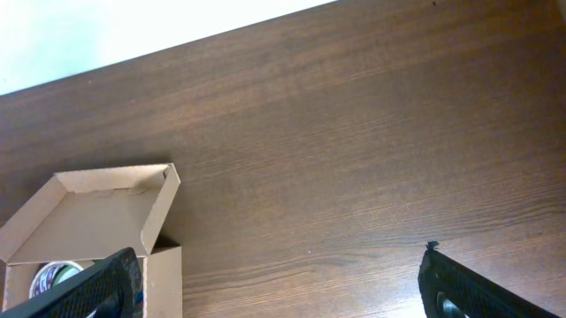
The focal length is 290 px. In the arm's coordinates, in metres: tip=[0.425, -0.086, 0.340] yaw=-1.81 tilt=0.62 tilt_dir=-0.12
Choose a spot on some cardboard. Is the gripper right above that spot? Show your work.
Cardboard: at (95, 213)
Going straight down, the gripper lands at: (300, 222)
Error right in the image ≈ -0.303 m
Error up in the image ≈ 0.013 m
Image right, in the arm's axes = (cos(yaw), sin(yaw)) = (cos(-1.81), sin(-1.81)) = (-0.237, -0.972)
Image up, in the arm's axes = (-sin(yaw), cos(yaw)) = (0.972, -0.237)
Move = error right × image right + error up × image up = -0.303 × (-0.237, -0.972) + 0.013 × (0.972, -0.237) = (0.084, 0.291) m
Goal = tip + move = (0.425, -0.086) + (0.084, 0.291) = (0.509, 0.205) m
Distance to move = √(0.084² + 0.291²) = 0.303 m
Lined up (within 0.02 m)? 0.303 ≥ 0.02, so no
